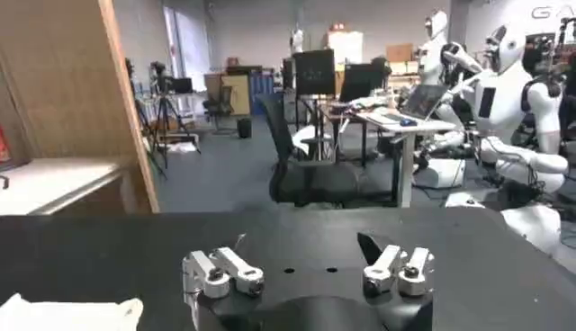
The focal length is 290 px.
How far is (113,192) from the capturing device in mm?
1266

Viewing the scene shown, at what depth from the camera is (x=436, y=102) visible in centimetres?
172.3

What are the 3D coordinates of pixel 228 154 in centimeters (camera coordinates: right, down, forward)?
(-94.7, -23.4, 451.9)

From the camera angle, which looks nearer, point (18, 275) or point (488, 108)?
point (18, 275)

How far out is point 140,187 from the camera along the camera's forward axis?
1.33m

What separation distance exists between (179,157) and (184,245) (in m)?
4.16

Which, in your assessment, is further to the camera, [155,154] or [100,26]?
[155,154]

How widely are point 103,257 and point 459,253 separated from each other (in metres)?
0.65

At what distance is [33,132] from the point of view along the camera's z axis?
1.45 meters

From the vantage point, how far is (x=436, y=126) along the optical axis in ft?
5.33

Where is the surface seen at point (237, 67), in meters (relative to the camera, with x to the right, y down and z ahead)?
(-1.332, -2.567, 7.417)

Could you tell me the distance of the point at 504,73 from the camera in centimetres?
169.6

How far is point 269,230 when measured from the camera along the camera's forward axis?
60.9cm

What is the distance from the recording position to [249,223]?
0.64 meters

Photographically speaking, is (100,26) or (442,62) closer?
(100,26)

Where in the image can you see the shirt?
(68,315)

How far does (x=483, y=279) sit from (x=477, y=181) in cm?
320.6

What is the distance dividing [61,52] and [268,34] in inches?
260.28
